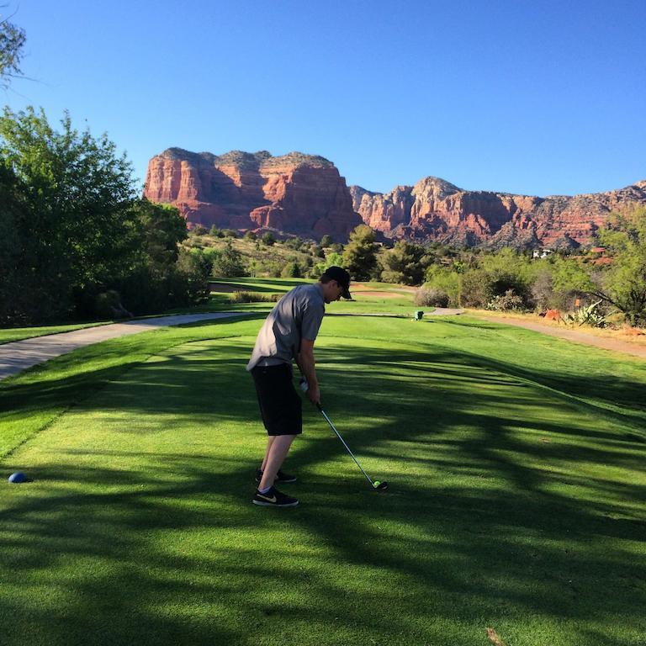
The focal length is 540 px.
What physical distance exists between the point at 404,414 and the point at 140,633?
209 inches

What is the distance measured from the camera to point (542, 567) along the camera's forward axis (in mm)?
3695

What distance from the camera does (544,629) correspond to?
119 inches

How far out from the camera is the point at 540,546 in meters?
4.01

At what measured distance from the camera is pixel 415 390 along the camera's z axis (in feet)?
30.8

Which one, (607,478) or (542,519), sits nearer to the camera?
(542,519)

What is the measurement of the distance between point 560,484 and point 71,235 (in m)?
32.7

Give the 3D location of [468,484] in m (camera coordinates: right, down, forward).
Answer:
(1.40, 1.55, 5.19)

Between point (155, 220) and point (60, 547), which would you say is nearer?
point (60, 547)

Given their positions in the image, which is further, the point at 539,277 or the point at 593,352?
the point at 539,277

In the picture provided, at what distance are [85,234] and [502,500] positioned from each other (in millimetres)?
33508

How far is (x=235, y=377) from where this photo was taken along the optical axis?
9727 millimetres

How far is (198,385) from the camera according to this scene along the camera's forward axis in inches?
355

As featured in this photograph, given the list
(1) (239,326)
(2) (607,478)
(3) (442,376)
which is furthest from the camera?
(1) (239,326)

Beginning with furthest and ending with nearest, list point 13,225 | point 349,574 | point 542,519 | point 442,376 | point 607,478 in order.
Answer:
point 13,225
point 442,376
point 607,478
point 542,519
point 349,574

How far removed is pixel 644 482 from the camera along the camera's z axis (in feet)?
18.5

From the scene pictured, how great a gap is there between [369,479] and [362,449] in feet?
3.04

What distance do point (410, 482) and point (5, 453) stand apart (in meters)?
4.30

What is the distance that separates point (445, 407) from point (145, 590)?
5.85m

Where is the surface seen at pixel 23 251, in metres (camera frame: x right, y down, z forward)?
(-15.29, -3.68, 27.59)

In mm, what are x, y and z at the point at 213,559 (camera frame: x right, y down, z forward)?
(-723, 1560, 3557)

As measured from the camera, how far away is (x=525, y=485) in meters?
5.27

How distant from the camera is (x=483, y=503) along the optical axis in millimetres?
4750
